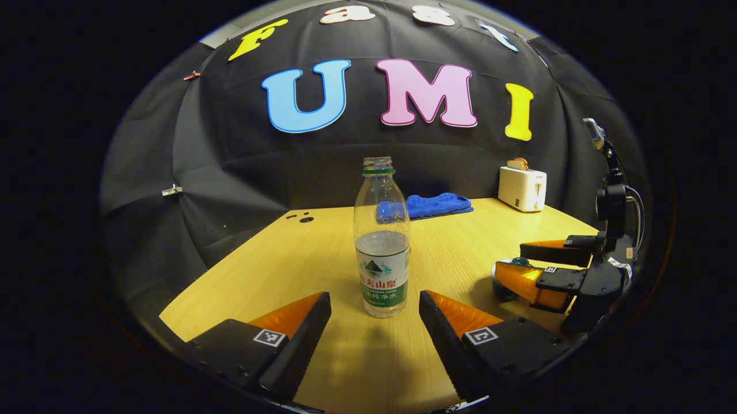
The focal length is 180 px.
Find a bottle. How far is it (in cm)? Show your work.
Pixel: (380, 210)
Edge pixels: (354, 237), (409, 236)
Size in pixels = √((409 - 354)² + (237 - 236)²) = 55 px
True size ≈ 5.4 cm
Depth = focal length × true size / size in pixels = 180 × 5.4 / 55 = 17.7 cm
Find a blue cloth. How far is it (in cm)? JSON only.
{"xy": [446, 204], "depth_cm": 55.9}
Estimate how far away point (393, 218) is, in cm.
16.8
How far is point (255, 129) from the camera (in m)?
0.52
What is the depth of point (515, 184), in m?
0.51
